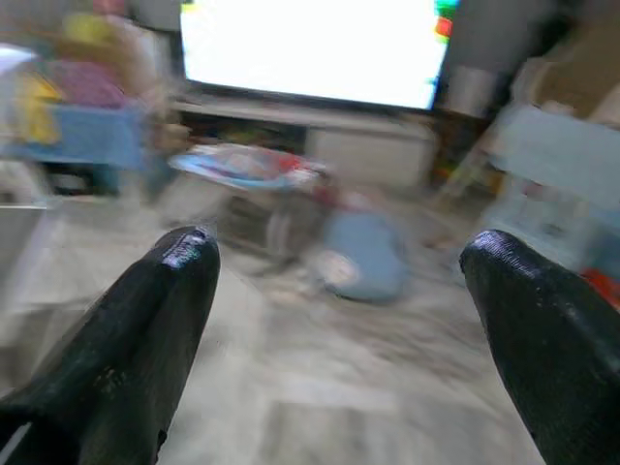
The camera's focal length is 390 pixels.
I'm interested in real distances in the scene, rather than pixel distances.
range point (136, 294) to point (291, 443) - 0.960 m
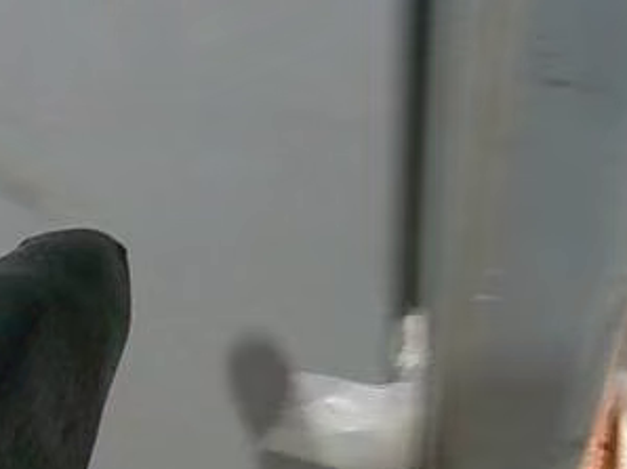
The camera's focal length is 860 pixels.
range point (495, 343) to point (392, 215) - 0.034 m
